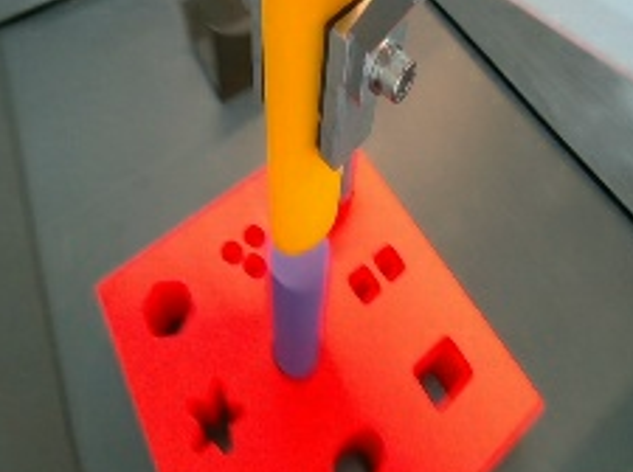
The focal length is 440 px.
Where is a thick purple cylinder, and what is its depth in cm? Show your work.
Pixel: (299, 282)
Edge pixels: (274, 309), (322, 309)
Span in the image = 322 − 274 = 48 px
Physical span ≈ 2.6 cm
Depth = focal length × physical span ÷ span in the image = 440 × 2.6 ÷ 48 = 23.8 cm
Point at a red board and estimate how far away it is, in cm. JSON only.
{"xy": [414, 391], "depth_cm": 29.5}
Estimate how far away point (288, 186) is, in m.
0.159
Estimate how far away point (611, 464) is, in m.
0.319
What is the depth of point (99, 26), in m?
0.543
